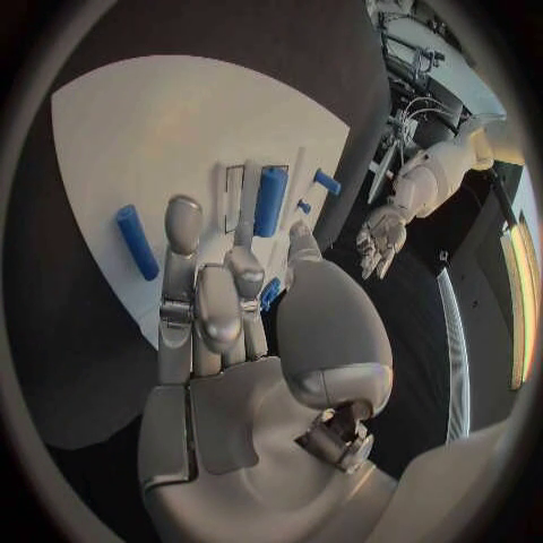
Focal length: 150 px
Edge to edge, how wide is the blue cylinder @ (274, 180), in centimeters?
2.4 cm or so.

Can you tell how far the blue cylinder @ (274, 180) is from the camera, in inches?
Approximately 5.3 in.

